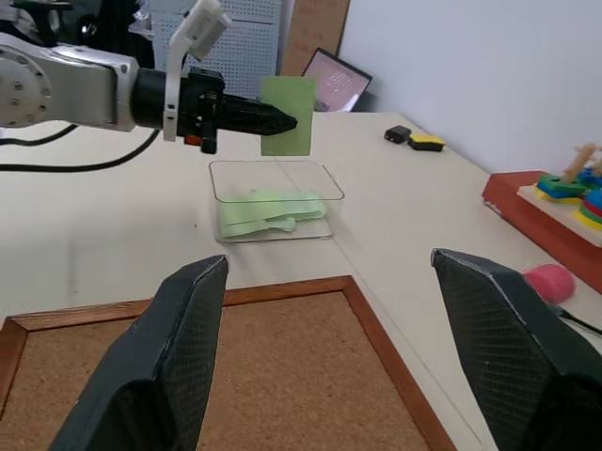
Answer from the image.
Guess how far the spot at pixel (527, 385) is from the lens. 6.3 cm
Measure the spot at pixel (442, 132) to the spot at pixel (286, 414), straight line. 71.3 cm
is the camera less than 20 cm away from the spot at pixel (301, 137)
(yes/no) No
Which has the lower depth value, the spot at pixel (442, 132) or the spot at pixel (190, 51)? The spot at pixel (190, 51)
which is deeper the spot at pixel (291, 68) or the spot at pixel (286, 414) The spot at pixel (291, 68)
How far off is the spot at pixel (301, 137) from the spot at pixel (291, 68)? 109.6 cm
